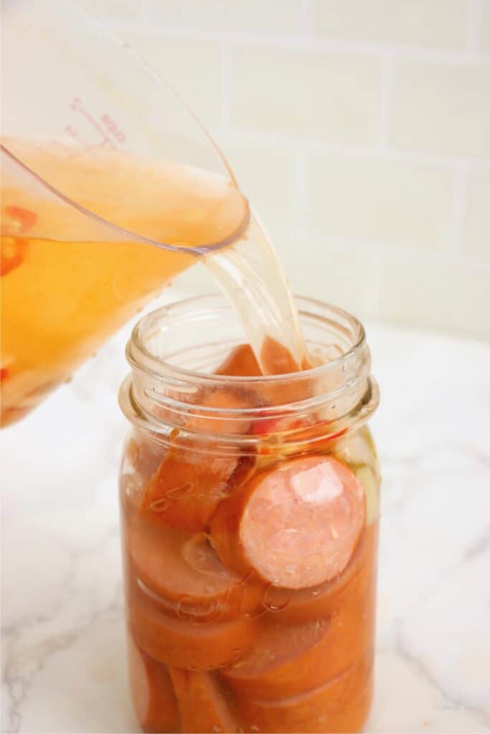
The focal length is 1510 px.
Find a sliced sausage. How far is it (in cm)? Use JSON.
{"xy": [293, 522], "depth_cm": 45.8}
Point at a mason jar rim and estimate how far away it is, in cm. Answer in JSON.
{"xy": [271, 396], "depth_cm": 45.7}
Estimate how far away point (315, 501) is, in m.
0.459
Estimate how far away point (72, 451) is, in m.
0.657
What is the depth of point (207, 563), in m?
0.459
